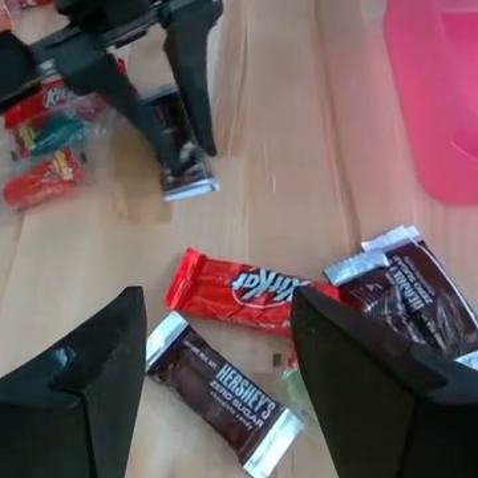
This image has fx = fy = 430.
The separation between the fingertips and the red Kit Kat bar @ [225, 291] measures 4 inches.
